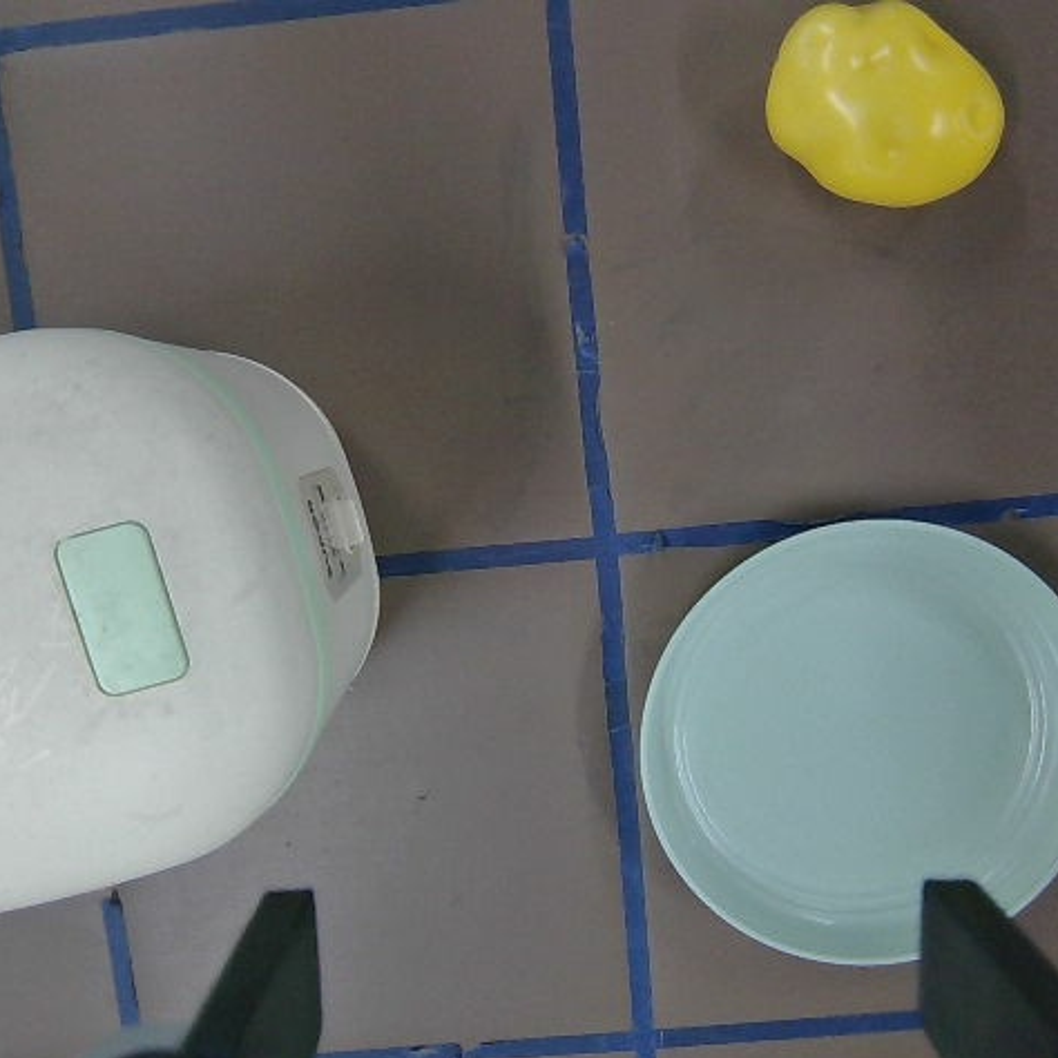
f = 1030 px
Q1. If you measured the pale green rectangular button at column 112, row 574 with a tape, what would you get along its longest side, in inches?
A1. 1.8 in.

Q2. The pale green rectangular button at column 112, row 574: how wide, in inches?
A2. It's about 1.0 in across.

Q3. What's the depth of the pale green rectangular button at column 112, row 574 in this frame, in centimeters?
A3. Around 27.8 cm.

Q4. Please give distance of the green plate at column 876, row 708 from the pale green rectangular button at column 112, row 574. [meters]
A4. Close to 0.329 m.

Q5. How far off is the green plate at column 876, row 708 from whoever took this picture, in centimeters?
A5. About 46.2 cm.

